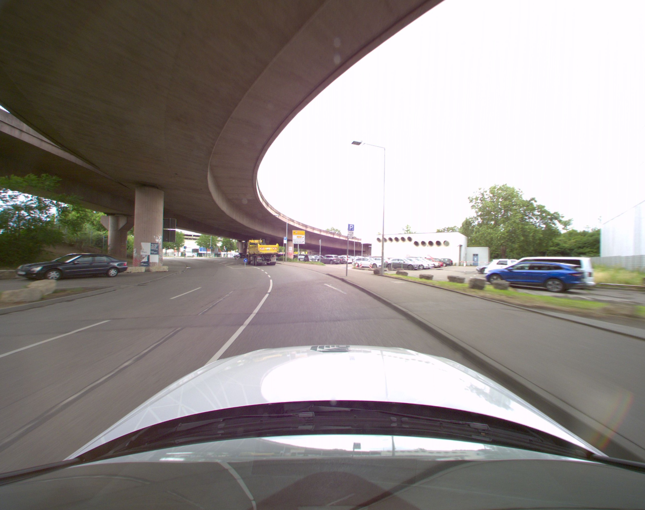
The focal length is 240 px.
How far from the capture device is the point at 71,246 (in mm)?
28555

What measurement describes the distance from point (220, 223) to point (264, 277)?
24718 millimetres

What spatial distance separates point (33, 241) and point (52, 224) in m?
4.11

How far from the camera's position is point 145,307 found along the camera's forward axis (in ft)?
24.7

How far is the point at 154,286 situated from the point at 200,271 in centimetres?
1094

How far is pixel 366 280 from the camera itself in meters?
12.8

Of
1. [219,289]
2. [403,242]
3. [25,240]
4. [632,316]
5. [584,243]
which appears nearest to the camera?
[632,316]

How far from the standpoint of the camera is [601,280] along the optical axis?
1552 centimetres

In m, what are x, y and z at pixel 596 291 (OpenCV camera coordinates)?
(15.40, 2.12, 13.81)

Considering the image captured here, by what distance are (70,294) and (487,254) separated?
65.0 meters

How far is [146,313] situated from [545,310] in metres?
10.3

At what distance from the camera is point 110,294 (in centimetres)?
1024

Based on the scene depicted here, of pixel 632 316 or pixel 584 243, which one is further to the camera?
pixel 584 243

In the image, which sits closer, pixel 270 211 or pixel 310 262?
pixel 310 262

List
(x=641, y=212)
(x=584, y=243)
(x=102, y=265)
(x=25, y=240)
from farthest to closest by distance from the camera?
(x=584, y=243), (x=641, y=212), (x=25, y=240), (x=102, y=265)

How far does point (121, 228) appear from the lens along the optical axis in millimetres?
33593

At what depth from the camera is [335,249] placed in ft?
253

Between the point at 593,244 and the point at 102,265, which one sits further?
the point at 593,244

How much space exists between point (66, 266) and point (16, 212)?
7943 mm

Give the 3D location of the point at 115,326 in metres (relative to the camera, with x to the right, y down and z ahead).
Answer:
(-4.79, 1.63, 5.46)

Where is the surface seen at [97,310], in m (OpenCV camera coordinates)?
(-6.80, 1.67, 7.15)

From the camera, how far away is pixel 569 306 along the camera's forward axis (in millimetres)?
6313

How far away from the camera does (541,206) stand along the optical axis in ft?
159
